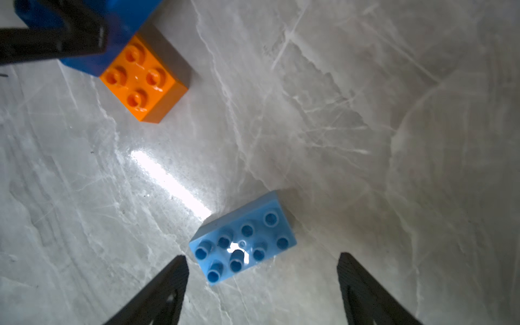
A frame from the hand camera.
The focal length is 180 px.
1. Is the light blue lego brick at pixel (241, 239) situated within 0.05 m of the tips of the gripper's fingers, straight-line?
Yes
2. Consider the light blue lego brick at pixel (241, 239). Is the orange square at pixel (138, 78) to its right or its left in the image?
left
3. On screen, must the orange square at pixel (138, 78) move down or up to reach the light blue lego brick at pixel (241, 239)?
down
